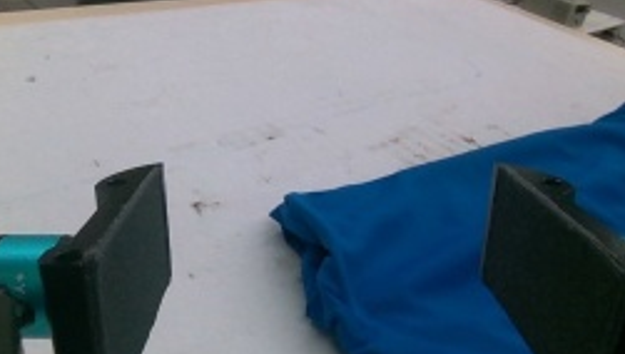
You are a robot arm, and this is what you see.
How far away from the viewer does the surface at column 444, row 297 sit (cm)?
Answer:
The distance between the camera and the surface at column 444, row 297 comes out to 21.1 cm.
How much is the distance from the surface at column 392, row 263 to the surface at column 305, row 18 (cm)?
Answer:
Taking depth into account, the surface at column 392, row 263 and the surface at column 305, row 18 are 32.8 cm apart.
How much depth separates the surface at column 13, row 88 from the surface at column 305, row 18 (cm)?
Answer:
Compared with the surface at column 13, row 88, the surface at column 305, row 18 is farther from the lens by 18.7 cm.
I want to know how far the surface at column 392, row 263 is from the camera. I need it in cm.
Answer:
The camera is separated from the surface at column 392, row 263 by 21.7 cm.
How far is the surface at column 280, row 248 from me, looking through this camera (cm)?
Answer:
The surface at column 280, row 248 lies at roughly 22.9 cm from the camera.
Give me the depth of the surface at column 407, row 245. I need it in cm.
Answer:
The z-distance from the camera to the surface at column 407, row 245 is 22.9 cm.
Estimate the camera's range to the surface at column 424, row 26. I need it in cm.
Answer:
The surface at column 424, row 26 is at a depth of 53.0 cm.
